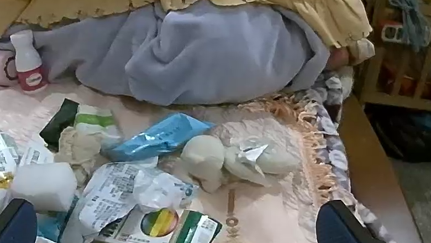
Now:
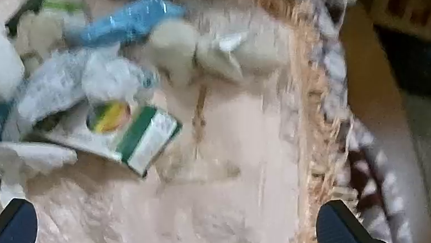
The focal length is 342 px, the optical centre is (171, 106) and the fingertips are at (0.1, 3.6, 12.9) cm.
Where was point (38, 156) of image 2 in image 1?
out of view
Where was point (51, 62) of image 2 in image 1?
[100, 175]
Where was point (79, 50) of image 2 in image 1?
[123, 164]
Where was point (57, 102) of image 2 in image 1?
[113, 211]
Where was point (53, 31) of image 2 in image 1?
[94, 145]
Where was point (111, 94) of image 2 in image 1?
[161, 204]
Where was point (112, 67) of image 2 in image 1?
[160, 181]
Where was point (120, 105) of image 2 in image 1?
[169, 212]
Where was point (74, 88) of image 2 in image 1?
[124, 198]
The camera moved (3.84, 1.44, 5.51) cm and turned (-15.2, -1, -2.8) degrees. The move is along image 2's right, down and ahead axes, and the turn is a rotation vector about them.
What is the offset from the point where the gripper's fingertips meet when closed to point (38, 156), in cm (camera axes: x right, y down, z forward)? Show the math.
In image 1: out of view, so can't triangulate
Depth by eye ≈ 21.4 cm
Right of the camera ≈ -8.9 cm
Down from the camera ≈ 3.3 cm
From the fingertips = (right, down, depth) - fingertips = (-8.9, 3.3, 21.4) - (0.1, 3.6, 12.9) = (-9.0, -0.3, 8.5) cm
If I closed now, would that point be between the fingertips? no
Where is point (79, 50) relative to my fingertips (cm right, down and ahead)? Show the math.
In image 1: (123, 164)
Lens distortion: small
Without the rotation = (123, 164) rotated by (15.2, 1, 2.8) degrees = (129, 70)
Disparity in x = 129 - 79 = 50 px
Pixels from centre = 129 - 171 = -42 px
Depth = (focal length × move right - pixels from centre × move ahead) / disparity = (342 × 3.84 - (-42) × 5.51) / 50 = (1313.28 - (-231.42)) / 50 = 1544.7 / 50 = 30.9 cm
Right of the camera ≈ -8.6 cm
Down from the camera ≈ -5.3 cm
From the fingertips = (right, down, depth) - fingertips = (-8.6, -5.3, 30.9) - (0.1, 3.6, 12.9) = (-8.7, -8.9, 18.0) cm
If I closed now, would that point be between the fingertips? no
